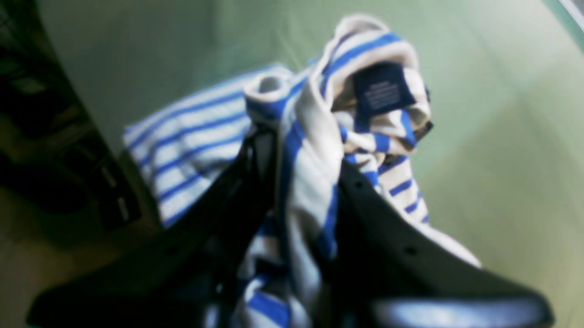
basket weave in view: false
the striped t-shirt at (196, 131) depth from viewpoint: 22 centimeters
